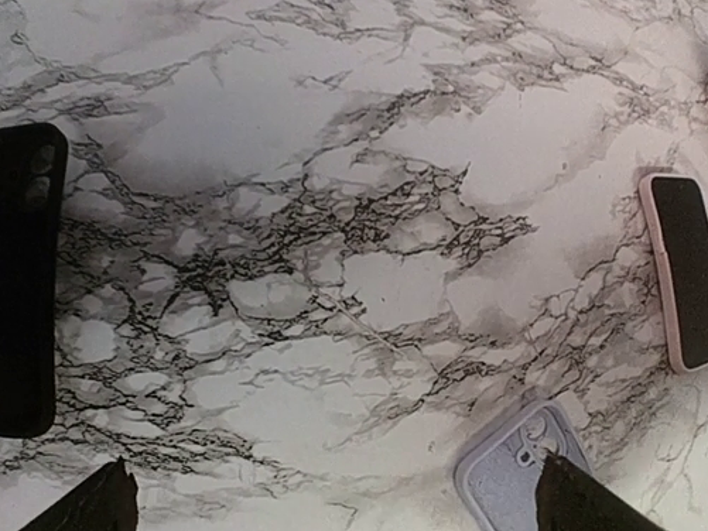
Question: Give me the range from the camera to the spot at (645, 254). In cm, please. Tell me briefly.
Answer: The spot at (645, 254) sits 30 cm from the camera.

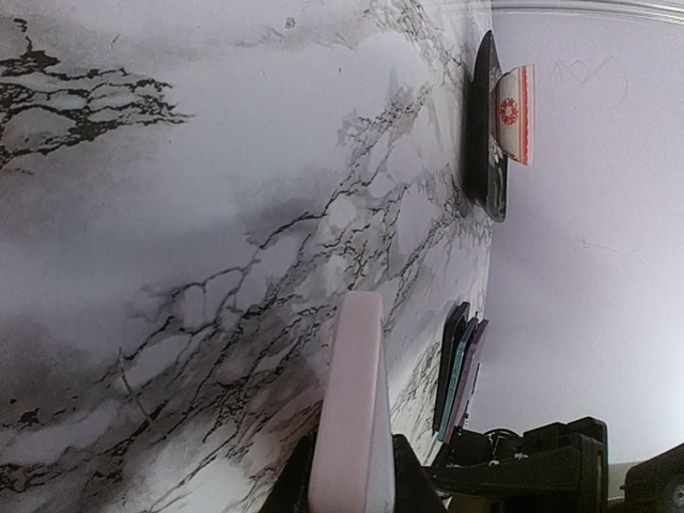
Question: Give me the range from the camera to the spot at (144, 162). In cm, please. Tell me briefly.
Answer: The spot at (144, 162) sits 7 cm from the camera.

